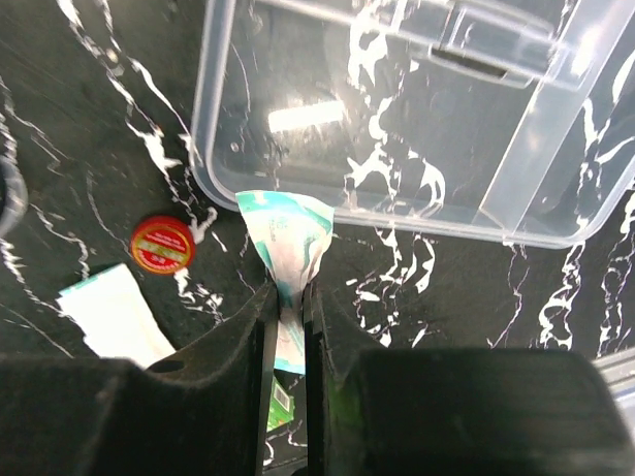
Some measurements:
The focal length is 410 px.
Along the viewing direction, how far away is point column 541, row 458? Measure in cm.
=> Looks like 2.9cm.
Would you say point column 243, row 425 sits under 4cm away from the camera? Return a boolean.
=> False
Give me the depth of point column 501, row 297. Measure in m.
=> About 0.257m from the camera.
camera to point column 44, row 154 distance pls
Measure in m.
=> About 0.148m.
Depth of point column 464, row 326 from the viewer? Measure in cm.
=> 26.2cm.
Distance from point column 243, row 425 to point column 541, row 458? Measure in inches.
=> Around 2.0in.
